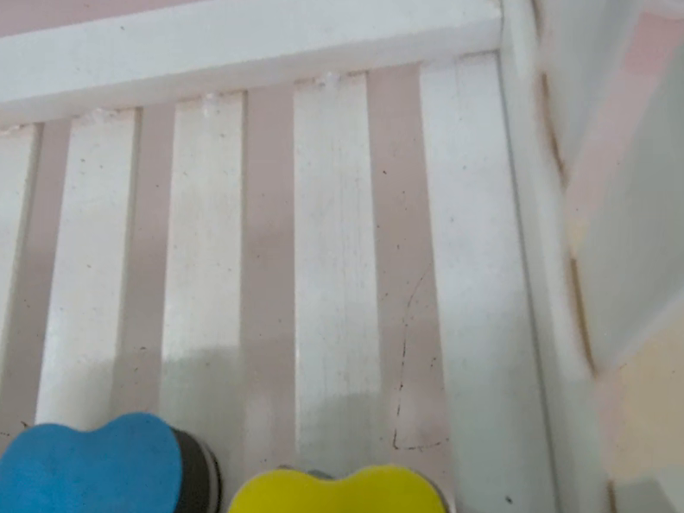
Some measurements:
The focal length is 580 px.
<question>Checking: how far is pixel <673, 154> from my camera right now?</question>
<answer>6.8 centimetres.</answer>
